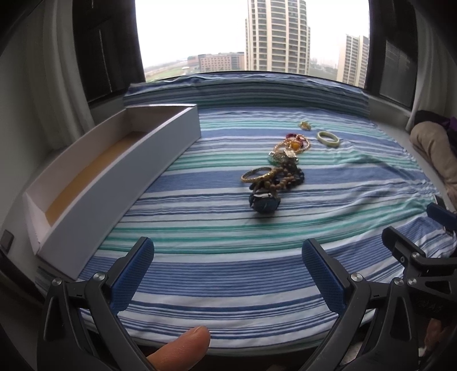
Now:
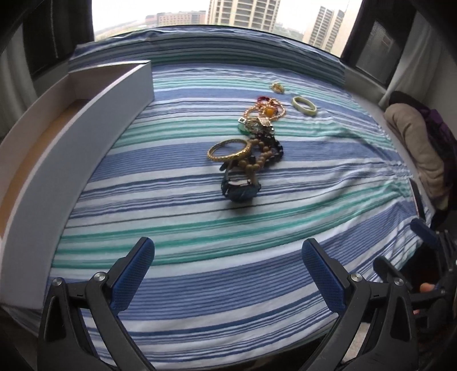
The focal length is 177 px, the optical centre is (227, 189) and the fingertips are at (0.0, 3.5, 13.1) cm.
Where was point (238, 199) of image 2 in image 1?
[262, 210]
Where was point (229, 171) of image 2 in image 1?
[257, 190]
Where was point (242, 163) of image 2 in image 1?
[267, 183]
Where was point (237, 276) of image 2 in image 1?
[254, 268]
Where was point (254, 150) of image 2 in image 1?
[279, 176]
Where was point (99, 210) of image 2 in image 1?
[151, 212]
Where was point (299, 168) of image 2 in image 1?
[318, 190]
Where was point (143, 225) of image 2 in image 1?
[185, 225]
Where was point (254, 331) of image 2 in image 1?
[262, 319]
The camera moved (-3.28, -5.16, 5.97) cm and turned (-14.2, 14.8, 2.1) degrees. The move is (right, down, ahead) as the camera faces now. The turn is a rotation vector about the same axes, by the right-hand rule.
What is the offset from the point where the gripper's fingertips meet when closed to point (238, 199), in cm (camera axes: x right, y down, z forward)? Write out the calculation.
Match in image 1: (262, 210)
Lens distortion: small
With the camera's turn undone = (262, 210) rotated by (14.2, -14.8, -2.1) degrees = (216, 165)
Disparity in y = 165 − 199 = -34 px
Pixels from centre = 165 − 189 = -24 px
Depth = (focal length × move down − pixels from centre × move ahead) ÷ disparity = (177 × (-5.16) − (-24) × 5.97) ÷ (-34) = (-913.32 − (-143.28)) ÷ (-34) = -770.04 ÷ (-34) = 22.6 cm
Right of the camera = (x − centre x) × depth ÷ focal length = (238 − 227) × 22.6 ÷ 177 = 1.4 cm
Down from the camera = (y − centre y) × depth ÷ focal length = (199 − 189) × 22.6 ÷ 177 = 1.3 cm
From the fingertips = (right, down, depth) − fingertips = (1.4, 1.3, 22.6) − (0.0, 3.5, 13.1) = (1.4, -2.2, 9.5) cm
Is that point where the fingertips would close? no
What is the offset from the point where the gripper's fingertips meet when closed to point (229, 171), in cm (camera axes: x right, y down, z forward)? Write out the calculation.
Match in image 1: (257, 190)
Lens distortion: small
With the camera's turn undone = (257, 190) rotated by (14.2, -14.8, -2.1) degrees = (210, 145)
Disparity in y = 145 − 171 = -26 px
Pixels from centre = 145 − 189 = -44 px
Depth = (focal length × move down − pixels from centre × move ahead) ÷ disparity = (177 × (-5.16) − (-44) × 5.97) ÷ (-26) = (-913.32 − (-262.68)) ÷ (-26) = -650.64 ÷ (-26) = 25.0 cm
Right of the camera = (x − centre x) × depth ÷ focal length = (229 − 227) × 25.0 ÷ 177 = 0.3 cm
Down from the camera = (y − centre y) × depth ÷ focal length = (171 − 189) × 25.0 ÷ 177 = -2.5 cm
From the fingertips = (right, down, depth) − fingertips = (0.3, -2.5, 25.0) − (0.0, 3.5, 13.1) = (0.3, -6.0, 11.9) cm
Is that point where the fingertips would close? no
